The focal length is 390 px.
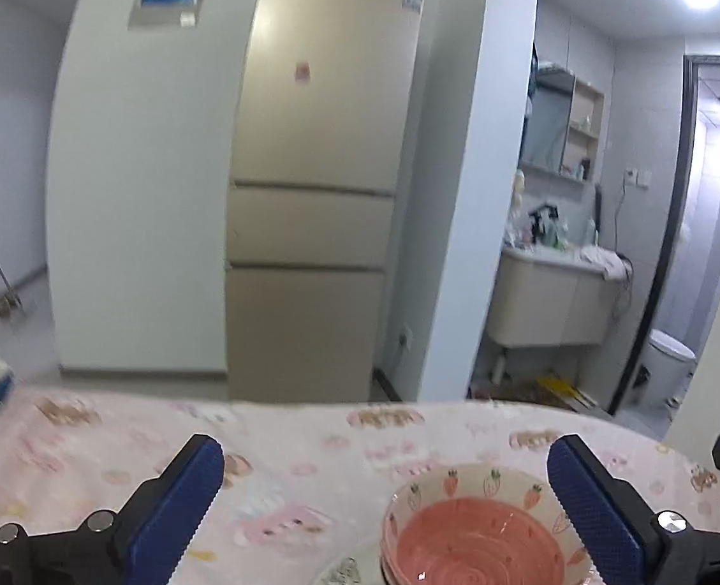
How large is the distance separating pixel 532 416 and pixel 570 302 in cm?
137.1

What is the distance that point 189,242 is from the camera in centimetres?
159.6

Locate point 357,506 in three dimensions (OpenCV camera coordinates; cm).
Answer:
(-0.5, 19.7, 32.6)

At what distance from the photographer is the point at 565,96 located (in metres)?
1.75

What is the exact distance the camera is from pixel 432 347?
1.54 meters

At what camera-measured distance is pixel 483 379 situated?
85.67 inches

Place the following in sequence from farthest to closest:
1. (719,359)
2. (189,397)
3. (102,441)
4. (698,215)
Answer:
(698,215) > (189,397) > (719,359) > (102,441)

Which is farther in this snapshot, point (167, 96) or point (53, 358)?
point (53, 358)

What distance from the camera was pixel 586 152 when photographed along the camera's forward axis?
75.01 inches

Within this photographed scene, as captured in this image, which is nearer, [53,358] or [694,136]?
[694,136]

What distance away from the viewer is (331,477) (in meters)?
0.36

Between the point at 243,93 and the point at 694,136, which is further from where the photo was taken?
the point at 694,136

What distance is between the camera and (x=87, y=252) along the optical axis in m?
1.46

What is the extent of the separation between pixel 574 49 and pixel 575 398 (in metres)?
2.11

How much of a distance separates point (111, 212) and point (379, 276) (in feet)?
3.95

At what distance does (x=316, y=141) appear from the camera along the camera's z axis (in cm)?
111.4

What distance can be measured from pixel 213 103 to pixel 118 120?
0.43 meters

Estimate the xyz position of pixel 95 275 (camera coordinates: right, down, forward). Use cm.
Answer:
(-121.5, -10.1, 150.8)

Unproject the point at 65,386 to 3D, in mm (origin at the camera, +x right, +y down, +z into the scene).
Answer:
(-1464, 422, 1490)

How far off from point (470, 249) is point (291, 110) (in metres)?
0.82

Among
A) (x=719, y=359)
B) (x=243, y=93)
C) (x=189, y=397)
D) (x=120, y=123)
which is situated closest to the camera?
(x=719, y=359)

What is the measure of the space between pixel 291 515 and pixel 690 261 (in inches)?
140.76

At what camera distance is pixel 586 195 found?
78.94 inches
